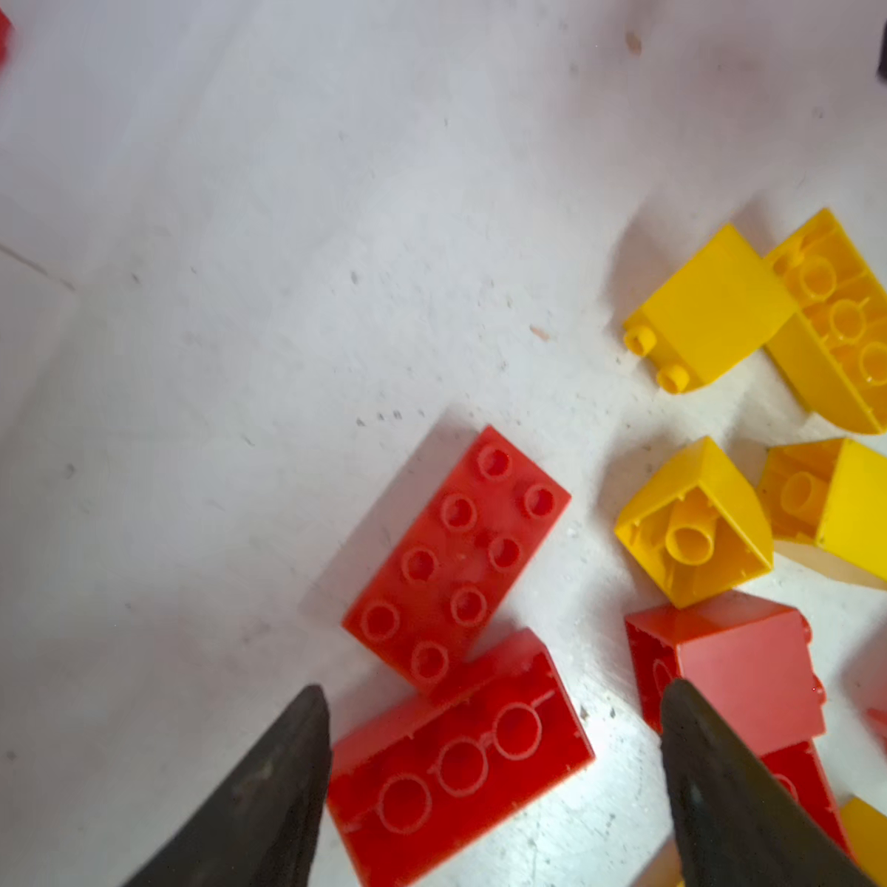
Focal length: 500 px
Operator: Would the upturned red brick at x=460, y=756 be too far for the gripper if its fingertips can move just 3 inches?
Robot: no
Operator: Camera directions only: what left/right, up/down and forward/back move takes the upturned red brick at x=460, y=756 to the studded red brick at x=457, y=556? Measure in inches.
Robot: left: 0.1 inches / up: 1.9 inches / forward: 0.3 inches
